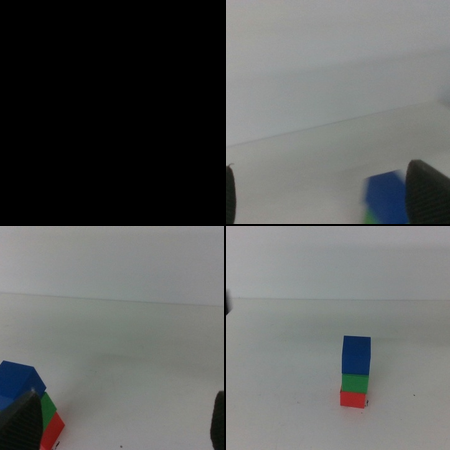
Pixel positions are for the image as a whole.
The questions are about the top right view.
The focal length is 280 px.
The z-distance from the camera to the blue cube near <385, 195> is 0.364 metres.
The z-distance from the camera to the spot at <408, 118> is 0.833 metres.
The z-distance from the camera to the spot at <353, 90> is 0.757 metres.
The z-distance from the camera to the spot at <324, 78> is 0.686 metres.
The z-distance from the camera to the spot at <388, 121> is 0.814 metres.
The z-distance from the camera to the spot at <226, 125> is 0.608 metres.
